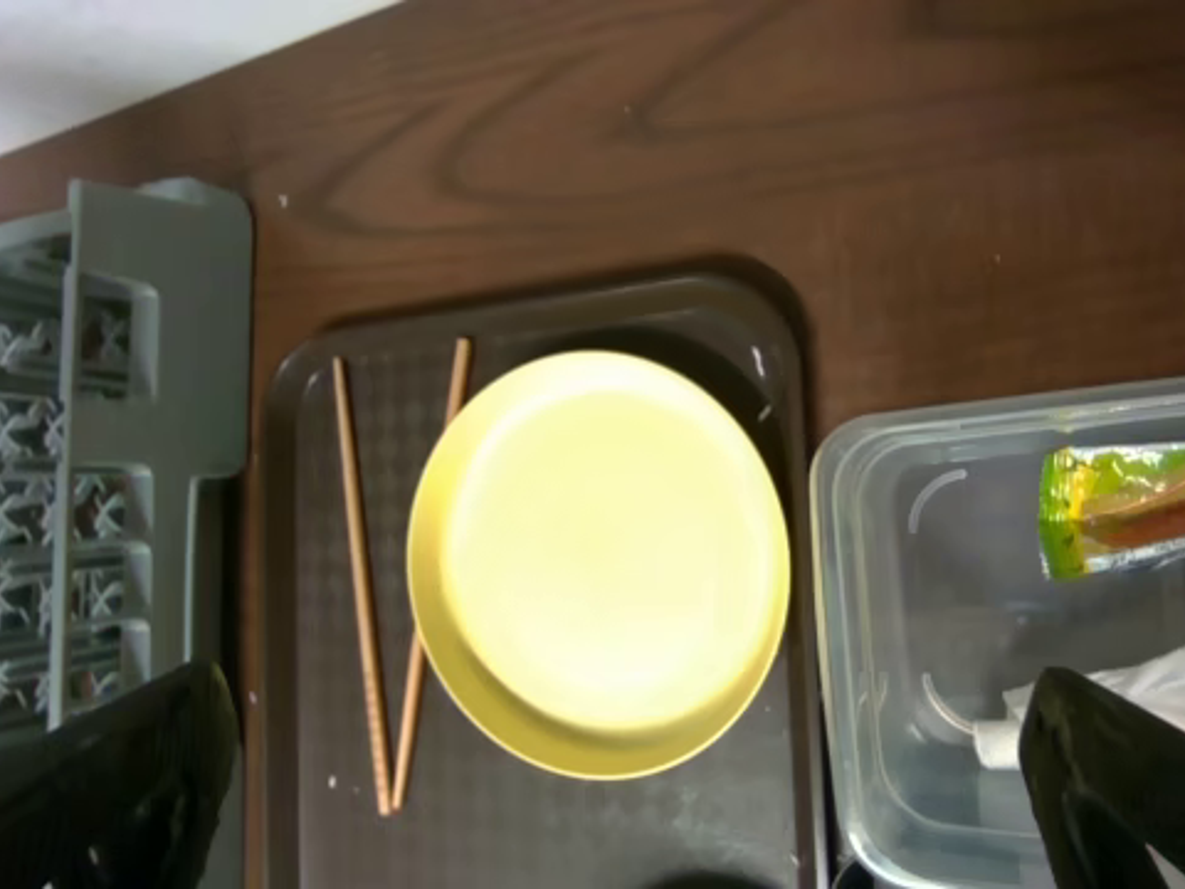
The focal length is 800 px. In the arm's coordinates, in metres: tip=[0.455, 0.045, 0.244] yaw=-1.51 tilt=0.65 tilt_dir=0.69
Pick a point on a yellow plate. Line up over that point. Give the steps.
Yellow plate: pixel (601, 539)
Where the gripper would land: (873, 577)
Error right in the image ≈ -0.120 m
Error up in the image ≈ 0.013 m
Image right, in the arm's axes = (cos(yaw), sin(yaw)) = (cos(-1.51), sin(-1.51)) = (0.061, -0.998)
Image up, in the arm's axes = (-sin(yaw), cos(yaw)) = (0.998, 0.061)
Move = error right × image right + error up × image up = -0.120 × (0.061, -0.998) + 0.013 × (0.998, 0.061) = (0.006, 0.121) m
Goal = tip + move = (0.455, 0.045) + (0.006, 0.121) = (0.461, 0.166) m
Length of the move = √(0.006² + 0.121²) = 0.121 m
Lined up to begin with (within 0.02 m)? 0.121 ≥ 0.02, so no
